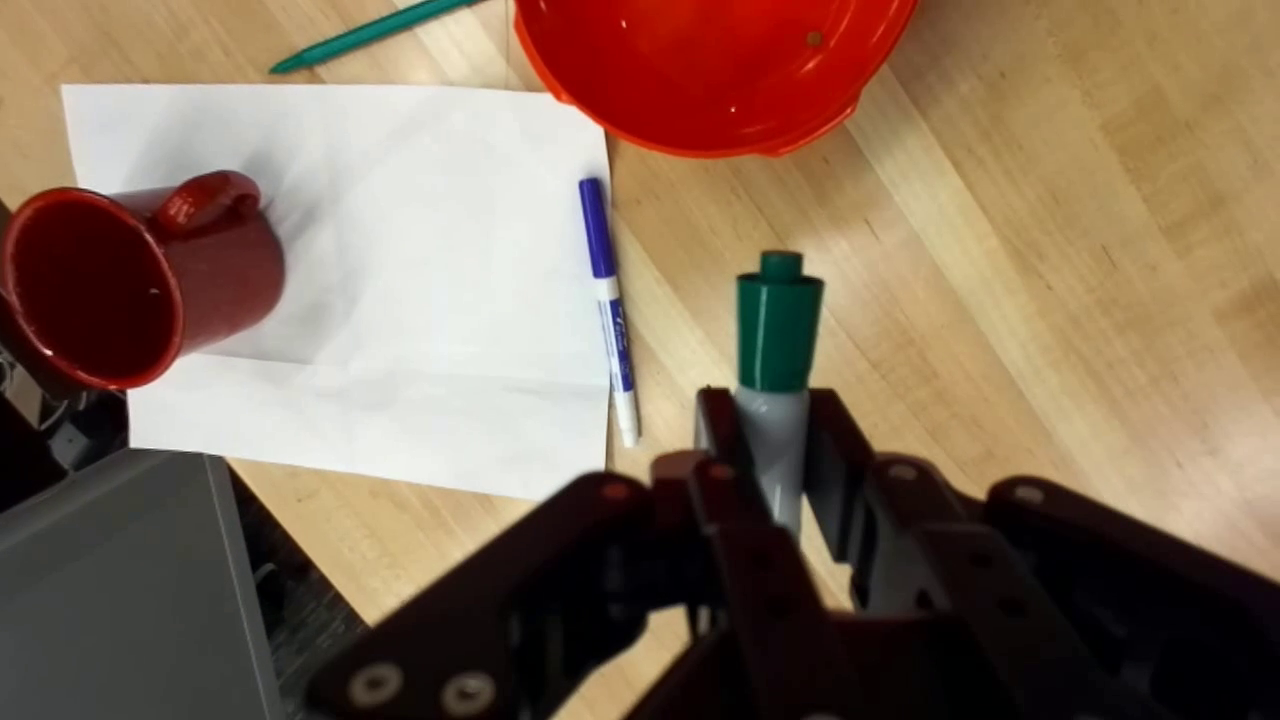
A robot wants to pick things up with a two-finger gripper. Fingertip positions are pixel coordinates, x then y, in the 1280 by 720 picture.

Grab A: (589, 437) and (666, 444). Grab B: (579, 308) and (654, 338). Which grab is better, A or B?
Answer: B

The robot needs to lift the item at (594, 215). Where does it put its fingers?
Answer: [[584, 320], [647, 315]]

